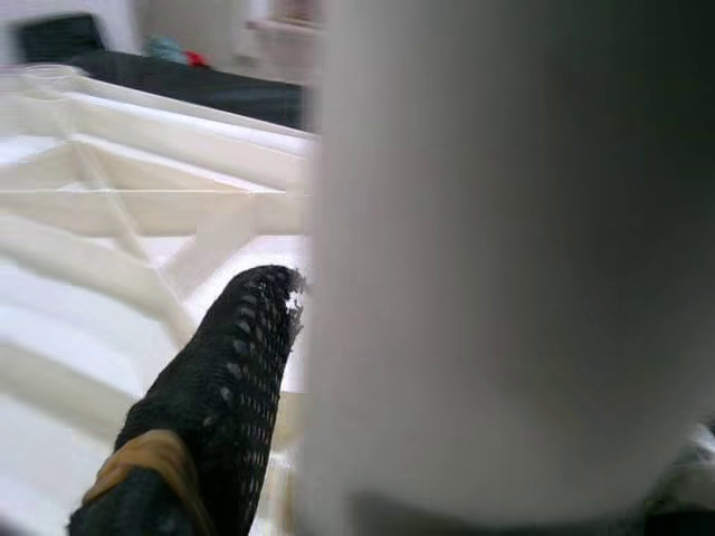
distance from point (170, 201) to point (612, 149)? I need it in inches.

approx 11.2 inches

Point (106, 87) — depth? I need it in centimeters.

The depth is 42.2 centimeters.

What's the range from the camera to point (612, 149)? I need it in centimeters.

Point (612, 149) sits about 4.7 centimeters away.

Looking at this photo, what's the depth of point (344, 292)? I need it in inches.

About 2.5 inches.

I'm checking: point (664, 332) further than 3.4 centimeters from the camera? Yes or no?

yes

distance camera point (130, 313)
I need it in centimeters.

I'd estimate 21.5 centimeters.

